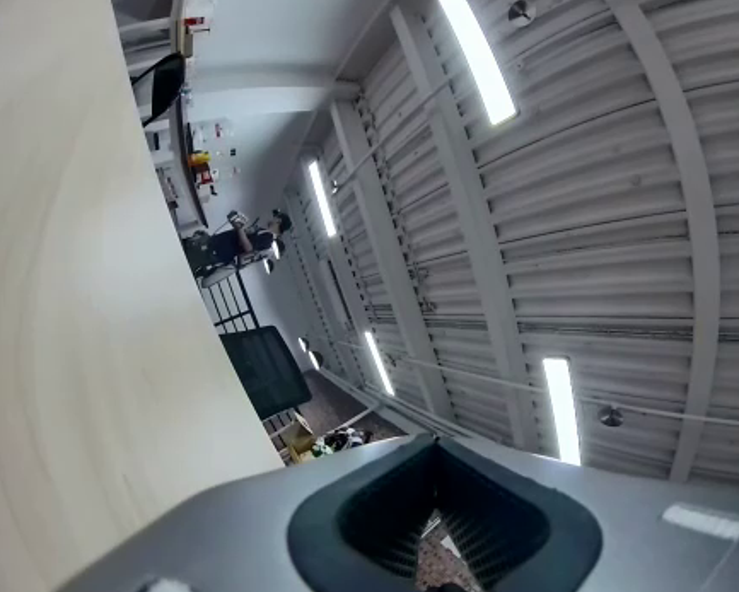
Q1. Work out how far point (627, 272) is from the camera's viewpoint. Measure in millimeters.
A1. ~1292 mm.

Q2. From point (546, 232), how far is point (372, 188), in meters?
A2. ~2.44 m.

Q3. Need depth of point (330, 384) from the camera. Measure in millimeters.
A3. ~5296 mm.

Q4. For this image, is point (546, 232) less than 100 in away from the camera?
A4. Yes.

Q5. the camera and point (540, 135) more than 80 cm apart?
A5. Yes.

